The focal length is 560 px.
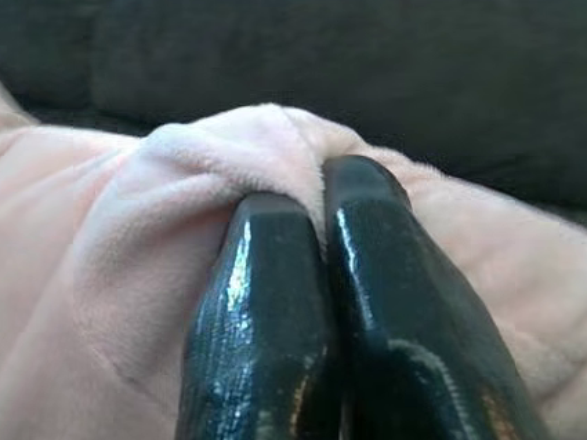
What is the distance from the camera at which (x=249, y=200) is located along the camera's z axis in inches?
3.16

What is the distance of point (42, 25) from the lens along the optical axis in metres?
0.772

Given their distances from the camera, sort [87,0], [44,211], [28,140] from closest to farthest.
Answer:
[44,211], [28,140], [87,0]

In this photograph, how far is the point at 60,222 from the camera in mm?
110

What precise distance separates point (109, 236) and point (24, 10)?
84.0 centimetres

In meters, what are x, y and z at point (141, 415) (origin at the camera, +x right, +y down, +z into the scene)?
(-0.023, 0.029, 0.083)

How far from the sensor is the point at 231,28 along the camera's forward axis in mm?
617

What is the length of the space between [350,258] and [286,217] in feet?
0.036

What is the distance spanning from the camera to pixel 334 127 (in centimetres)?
10.7

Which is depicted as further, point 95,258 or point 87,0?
point 87,0

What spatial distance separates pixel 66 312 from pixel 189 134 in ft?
0.116

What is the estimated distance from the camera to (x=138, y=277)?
0.084 m

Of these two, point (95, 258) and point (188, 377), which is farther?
point (95, 258)

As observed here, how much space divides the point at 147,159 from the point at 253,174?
0.023 metres

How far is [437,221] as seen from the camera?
0.328 ft

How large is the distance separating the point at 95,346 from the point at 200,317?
0.030 meters

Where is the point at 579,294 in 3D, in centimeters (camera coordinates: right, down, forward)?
(4.2, 1.1, 8.6)

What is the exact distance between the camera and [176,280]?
85 millimetres

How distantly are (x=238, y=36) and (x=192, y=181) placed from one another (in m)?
0.562

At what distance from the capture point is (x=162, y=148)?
9.3cm

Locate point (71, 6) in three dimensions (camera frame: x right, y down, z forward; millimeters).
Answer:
(-316, -305, 764)

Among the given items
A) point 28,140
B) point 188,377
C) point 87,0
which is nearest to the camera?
point 188,377

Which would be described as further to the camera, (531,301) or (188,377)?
(531,301)
